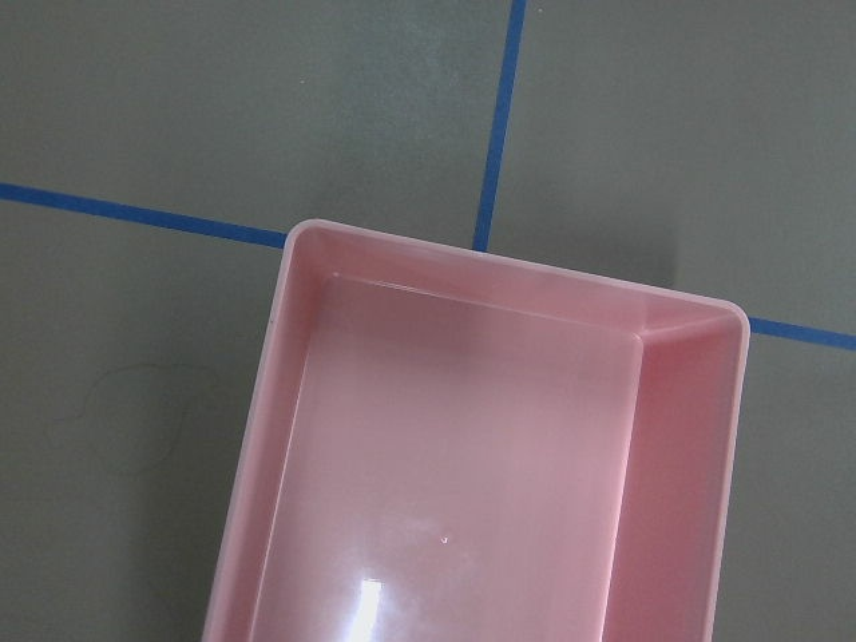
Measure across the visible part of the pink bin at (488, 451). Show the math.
Real span ≈ 24.5 cm
Edge pixels: (247, 427), (723, 523)
Span in pixels = √((723 - 247)² + (523 - 427)²) = 486 px
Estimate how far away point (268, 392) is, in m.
0.314
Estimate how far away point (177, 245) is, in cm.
40.2
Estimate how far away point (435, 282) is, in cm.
38.6
